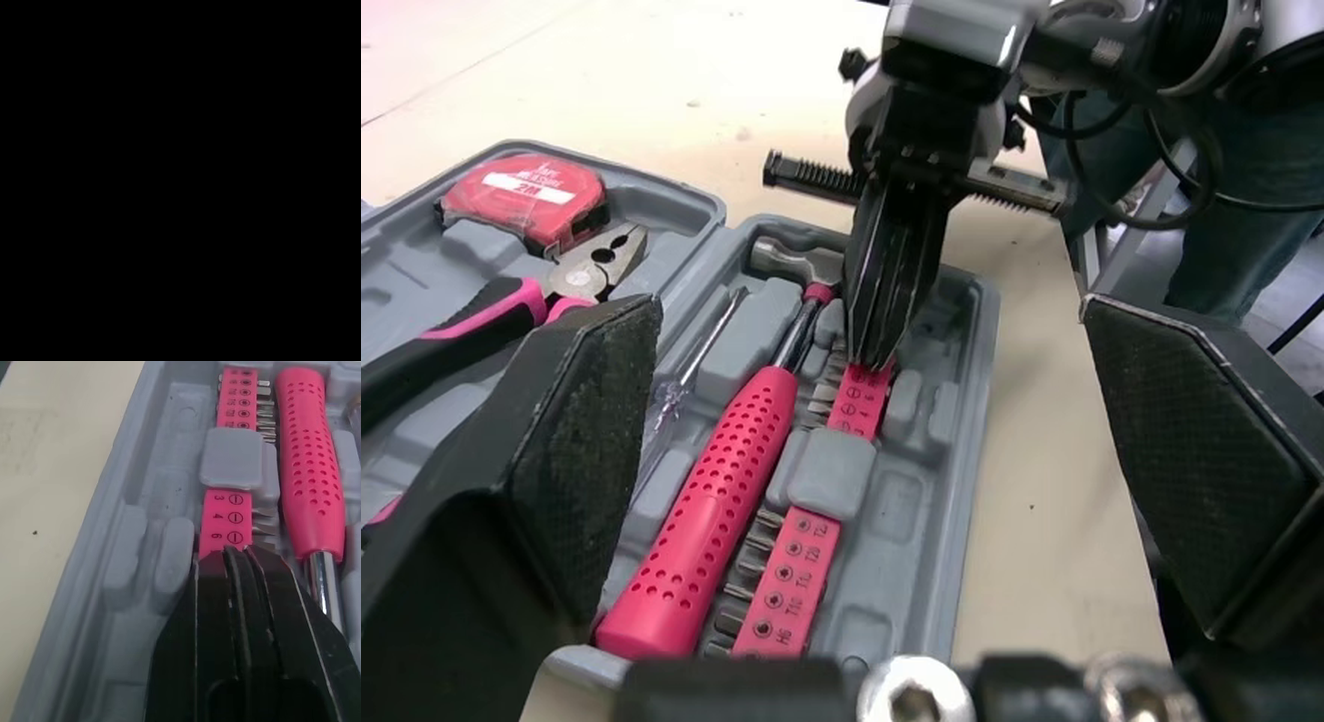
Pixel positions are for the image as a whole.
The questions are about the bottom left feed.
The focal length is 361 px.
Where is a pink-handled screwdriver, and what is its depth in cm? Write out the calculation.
Position in the image: (310, 475)
Edges: (282, 503), (343, 498)
Size in the image = √((343 − 282)² + (503 − 498)²) = 61 px
Physical size ≈ 2.0 cm
Distance from the camera = focal length × physical size / size in the image = 361 × 2.0 / 61 = 11.8 cm
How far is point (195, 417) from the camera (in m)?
0.158
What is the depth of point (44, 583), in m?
0.115
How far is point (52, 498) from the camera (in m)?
0.137
